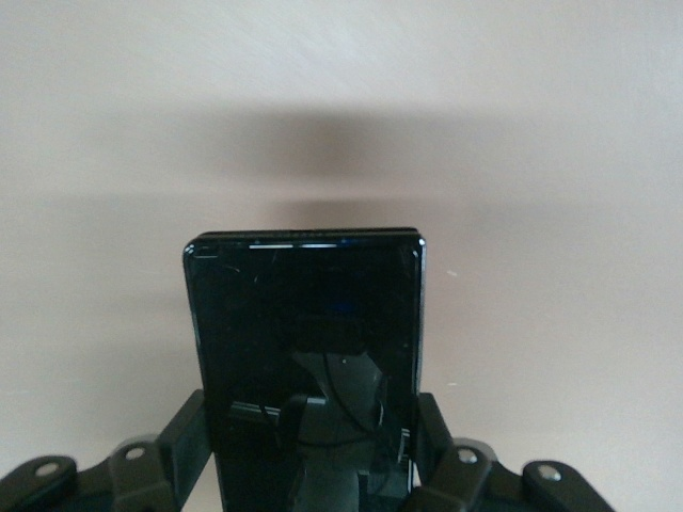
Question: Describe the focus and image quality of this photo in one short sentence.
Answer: The image is slightly soft and grainy, with a pale, plain background.

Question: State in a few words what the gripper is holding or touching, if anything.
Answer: A black, phone-like slab

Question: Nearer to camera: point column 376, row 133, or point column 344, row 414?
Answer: point column 344, row 414

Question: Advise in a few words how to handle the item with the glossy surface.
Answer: Grip gently by the edges

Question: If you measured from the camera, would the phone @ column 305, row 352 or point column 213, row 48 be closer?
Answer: the phone @ column 305, row 352

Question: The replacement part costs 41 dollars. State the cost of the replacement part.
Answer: 41 dollars

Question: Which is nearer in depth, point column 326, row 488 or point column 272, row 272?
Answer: point column 272, row 272

